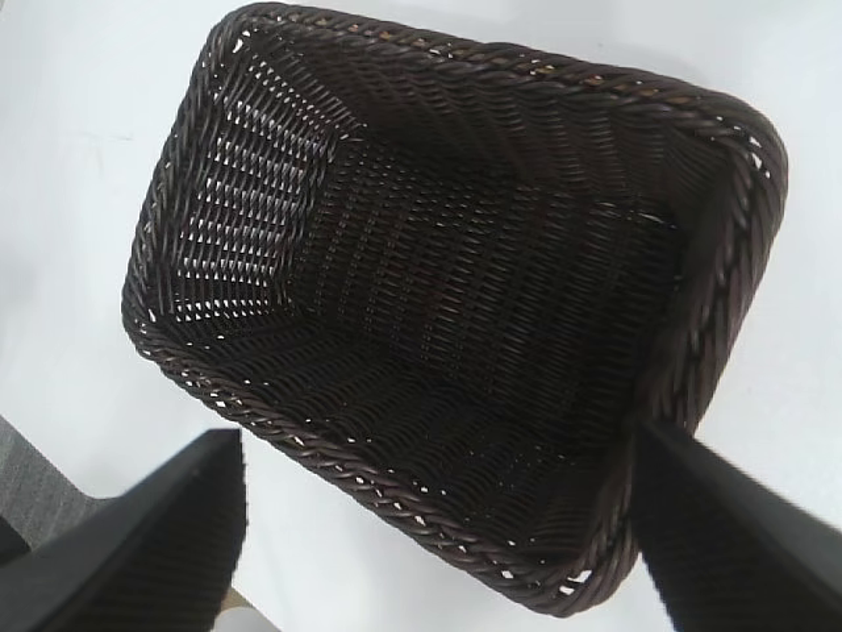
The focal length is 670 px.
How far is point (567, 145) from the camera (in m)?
0.30
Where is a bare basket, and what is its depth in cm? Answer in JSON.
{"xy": [447, 331], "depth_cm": 36.7}
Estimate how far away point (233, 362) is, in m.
0.35
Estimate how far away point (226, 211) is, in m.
0.39
